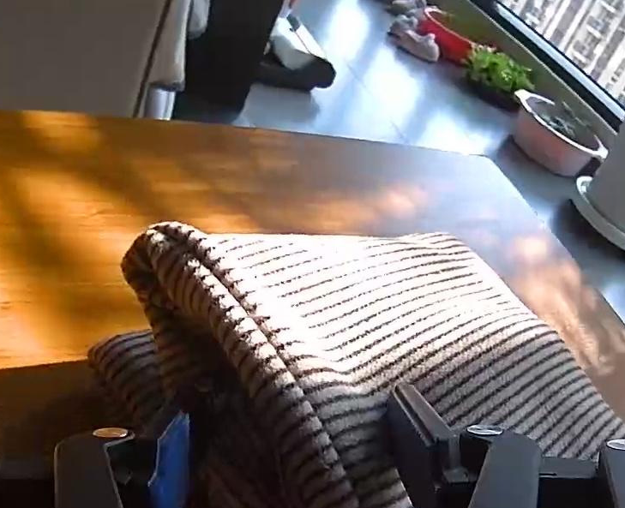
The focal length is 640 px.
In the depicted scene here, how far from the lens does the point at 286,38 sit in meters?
1.628

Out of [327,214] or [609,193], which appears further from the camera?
[609,193]

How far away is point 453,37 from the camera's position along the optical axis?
235.7cm

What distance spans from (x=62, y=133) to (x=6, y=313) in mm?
119

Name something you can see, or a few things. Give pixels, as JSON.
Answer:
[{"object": "striped cloth", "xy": [376, 335]}]

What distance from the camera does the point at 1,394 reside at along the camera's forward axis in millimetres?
182

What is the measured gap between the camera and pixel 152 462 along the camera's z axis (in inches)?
3.97

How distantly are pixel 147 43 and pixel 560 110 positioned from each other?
180.7 centimetres

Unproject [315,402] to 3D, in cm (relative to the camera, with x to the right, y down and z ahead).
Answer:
(0.1, 3.0, 12.9)

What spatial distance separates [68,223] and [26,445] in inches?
4.15

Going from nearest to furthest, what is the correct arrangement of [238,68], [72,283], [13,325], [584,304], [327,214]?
[13,325] → [72,283] → [327,214] → [584,304] → [238,68]

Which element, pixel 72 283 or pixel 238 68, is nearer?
pixel 72 283

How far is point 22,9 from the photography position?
23.01 inches

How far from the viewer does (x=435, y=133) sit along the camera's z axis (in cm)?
184.2

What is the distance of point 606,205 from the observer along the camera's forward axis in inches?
67.87

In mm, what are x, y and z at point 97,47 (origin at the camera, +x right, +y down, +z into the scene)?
(-236, -228, 653)

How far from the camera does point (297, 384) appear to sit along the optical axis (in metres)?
0.130

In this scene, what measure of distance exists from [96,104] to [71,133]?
449 millimetres
